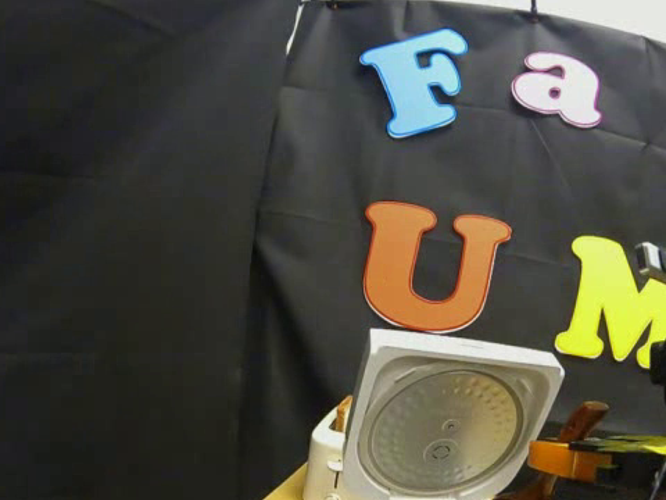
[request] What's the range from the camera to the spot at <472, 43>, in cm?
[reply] 95.4 cm
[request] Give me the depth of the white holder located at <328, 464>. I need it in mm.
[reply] 585 mm
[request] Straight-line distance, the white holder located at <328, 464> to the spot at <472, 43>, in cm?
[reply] 107.7 cm
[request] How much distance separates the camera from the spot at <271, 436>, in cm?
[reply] 91.5 cm
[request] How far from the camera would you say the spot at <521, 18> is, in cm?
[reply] 93.2 cm
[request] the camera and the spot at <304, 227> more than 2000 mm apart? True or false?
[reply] false
